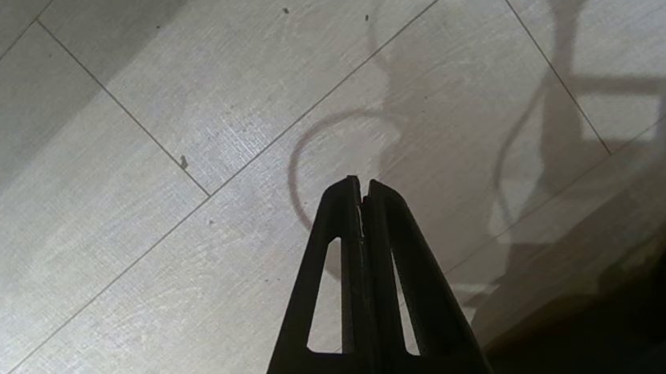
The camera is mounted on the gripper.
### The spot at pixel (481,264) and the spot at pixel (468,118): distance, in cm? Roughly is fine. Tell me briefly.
It comes to 14 centimetres.

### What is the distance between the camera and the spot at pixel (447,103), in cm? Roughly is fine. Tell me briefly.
I'd say 44 centimetres.

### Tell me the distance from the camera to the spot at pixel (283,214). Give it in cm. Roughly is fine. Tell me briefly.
Looks like 47 centimetres.

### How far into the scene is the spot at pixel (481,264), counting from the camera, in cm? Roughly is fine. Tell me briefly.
49 centimetres.

